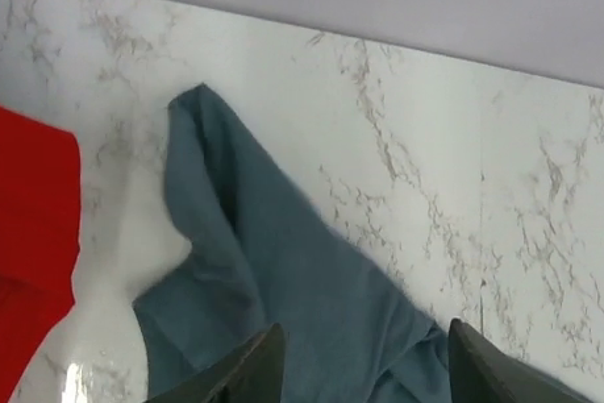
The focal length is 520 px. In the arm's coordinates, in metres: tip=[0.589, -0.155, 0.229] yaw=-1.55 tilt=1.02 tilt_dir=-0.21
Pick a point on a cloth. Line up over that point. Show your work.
Cloth: at (12, 169)
Spot straight below the gripper: (259, 329)
Gap right in the picture ≈ -0.120 m
Gap up in the picture ≈ 0.070 m
Picture right, in the arm's axes = (cos(yaw), sin(yaw)) = (cos(-1.55), sin(-1.55)) = (0.021, -1.000)
Picture up, in the arm's axes = (-sin(yaw), cos(yaw)) = (1.000, 0.021)
Move = gap right * picture right + gap up * picture up = -0.120 * (0.021, -1.000) + 0.070 * (1.000, 0.021) = (0.067, 0.121) m
Goal = tip + move = (0.589, -0.155) + (0.067, 0.121) = (0.656, -0.034) m
Length of the move = sqrt(0.067^2 + 0.121^2) = 0.138 m
Lined up before moving (within 0.02 m)? 0.138 >= 0.02, so no
